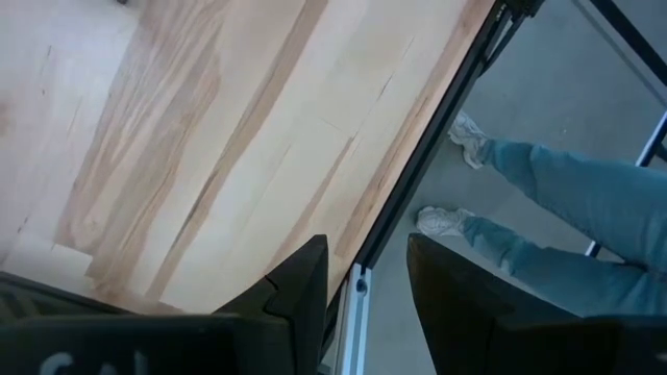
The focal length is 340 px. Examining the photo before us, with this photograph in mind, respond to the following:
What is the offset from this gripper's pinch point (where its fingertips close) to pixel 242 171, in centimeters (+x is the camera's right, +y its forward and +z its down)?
(-8.5, 15.6, -3.4)

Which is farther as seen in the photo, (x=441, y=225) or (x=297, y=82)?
(x=441, y=225)

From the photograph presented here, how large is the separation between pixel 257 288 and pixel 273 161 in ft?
0.69

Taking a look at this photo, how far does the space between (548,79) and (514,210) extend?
551 mm

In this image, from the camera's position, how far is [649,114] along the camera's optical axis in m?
1.55

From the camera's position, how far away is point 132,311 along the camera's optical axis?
0.850 feet

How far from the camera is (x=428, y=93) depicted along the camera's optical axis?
0.990 ft

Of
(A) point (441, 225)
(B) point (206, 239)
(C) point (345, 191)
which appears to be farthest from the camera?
(A) point (441, 225)

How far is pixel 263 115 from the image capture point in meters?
0.26

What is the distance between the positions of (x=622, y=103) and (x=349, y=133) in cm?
177.7

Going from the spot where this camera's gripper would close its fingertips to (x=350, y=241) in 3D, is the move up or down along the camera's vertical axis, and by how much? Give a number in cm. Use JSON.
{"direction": "down", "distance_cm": 2.6}

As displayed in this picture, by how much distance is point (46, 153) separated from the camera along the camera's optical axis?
8.93 inches

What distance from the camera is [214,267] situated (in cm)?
27.2

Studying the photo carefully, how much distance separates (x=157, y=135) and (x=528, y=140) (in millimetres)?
1458

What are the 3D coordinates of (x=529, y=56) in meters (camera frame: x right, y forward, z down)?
(0.750, 1.301, -0.521)

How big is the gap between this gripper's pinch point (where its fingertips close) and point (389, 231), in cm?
20.5

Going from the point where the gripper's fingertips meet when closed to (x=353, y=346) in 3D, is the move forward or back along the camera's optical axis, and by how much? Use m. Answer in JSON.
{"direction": "forward", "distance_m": 0.149}

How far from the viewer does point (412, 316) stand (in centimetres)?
129.3

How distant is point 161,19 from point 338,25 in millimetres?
129

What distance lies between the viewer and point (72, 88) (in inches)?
8.86

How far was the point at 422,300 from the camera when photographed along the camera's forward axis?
92mm

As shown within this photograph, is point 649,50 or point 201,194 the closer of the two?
point 201,194

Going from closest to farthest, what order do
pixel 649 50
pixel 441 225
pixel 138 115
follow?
pixel 138 115
pixel 441 225
pixel 649 50

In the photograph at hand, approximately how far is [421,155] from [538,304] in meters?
0.26

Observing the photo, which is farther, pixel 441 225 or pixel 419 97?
pixel 441 225

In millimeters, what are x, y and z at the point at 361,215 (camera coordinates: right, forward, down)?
(22, 301, 22)

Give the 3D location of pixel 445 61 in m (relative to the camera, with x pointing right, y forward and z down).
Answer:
(0.097, 0.301, -0.116)
